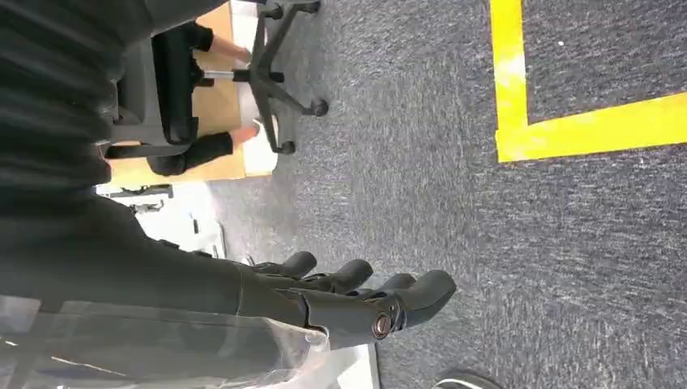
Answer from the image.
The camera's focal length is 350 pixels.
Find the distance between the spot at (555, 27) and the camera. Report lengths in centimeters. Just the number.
50.8

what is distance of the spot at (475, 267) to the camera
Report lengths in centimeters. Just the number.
67.8

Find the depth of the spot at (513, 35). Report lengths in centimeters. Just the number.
56.4

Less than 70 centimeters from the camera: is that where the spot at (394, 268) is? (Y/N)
N

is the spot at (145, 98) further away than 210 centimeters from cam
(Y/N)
N

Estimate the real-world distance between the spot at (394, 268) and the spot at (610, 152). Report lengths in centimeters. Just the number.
54.2

